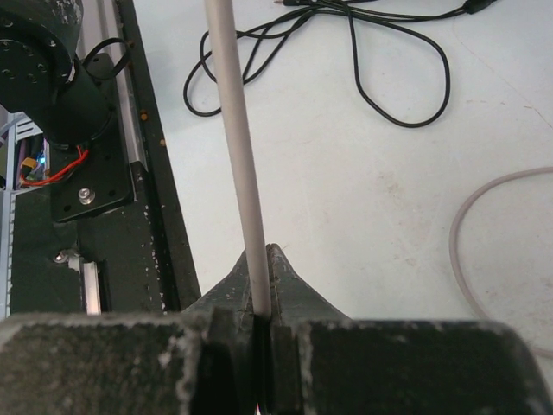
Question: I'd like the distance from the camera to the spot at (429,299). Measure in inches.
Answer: ~10.0 inches.

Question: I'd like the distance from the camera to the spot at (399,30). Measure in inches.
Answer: ~15.0 inches.

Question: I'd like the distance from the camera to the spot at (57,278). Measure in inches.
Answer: ~11.2 inches.

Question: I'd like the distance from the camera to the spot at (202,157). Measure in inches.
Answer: ~13.1 inches.

